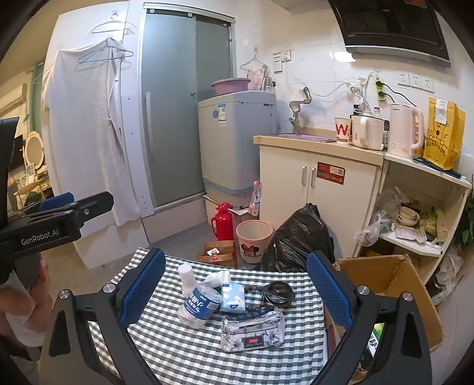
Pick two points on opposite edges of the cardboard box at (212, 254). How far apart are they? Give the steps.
Real size ≈ 20.1 cm
Edges: (199, 254), (236, 254)
Size in the image = 236 - 199 = 37 px
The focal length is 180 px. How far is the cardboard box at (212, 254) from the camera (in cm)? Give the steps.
Depth = focal length × real size / size in the image = 180 × 20.1 / 37 = 97.8 cm
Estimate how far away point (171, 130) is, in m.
1.261
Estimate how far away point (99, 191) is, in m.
0.963
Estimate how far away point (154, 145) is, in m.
1.214
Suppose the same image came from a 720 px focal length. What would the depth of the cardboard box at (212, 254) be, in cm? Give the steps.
Depth = focal length × real size / size in the image = 720 × 20.1 / 37 = 391.1 cm
